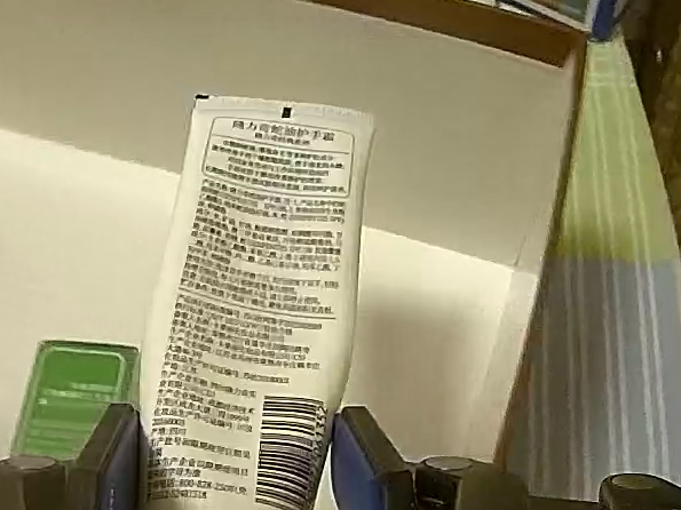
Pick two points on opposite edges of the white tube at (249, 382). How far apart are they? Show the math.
True size ~ 3.5 cm
Endpoints: (140, 373), (343, 391)
Size in the image = sqrt((343 - 140)**2 + (391 - 373)**2) = 204 px
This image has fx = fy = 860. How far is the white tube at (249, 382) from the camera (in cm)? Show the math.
Depth = focal length * true size / size in the image = 860 * 3.5 / 204 = 14.8 cm
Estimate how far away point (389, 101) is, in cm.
27.1
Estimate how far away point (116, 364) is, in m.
0.240
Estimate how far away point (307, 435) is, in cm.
13.8
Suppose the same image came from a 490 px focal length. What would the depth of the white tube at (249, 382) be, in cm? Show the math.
Depth = focal length * true size / size in the image = 490 * 3.5 / 204 = 8.4 cm
